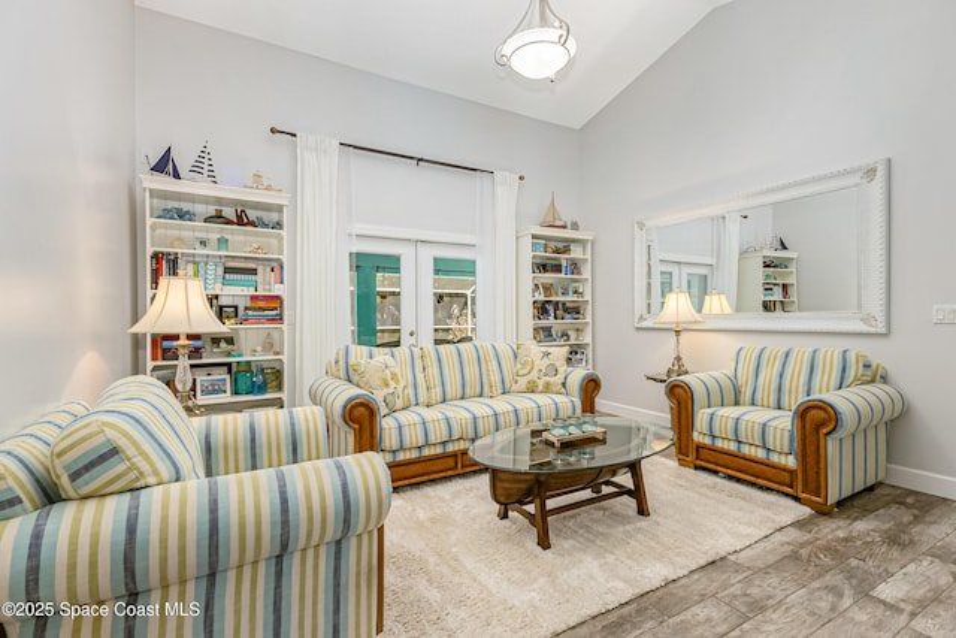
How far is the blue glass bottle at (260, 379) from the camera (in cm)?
383.9
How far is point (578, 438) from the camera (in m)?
2.662
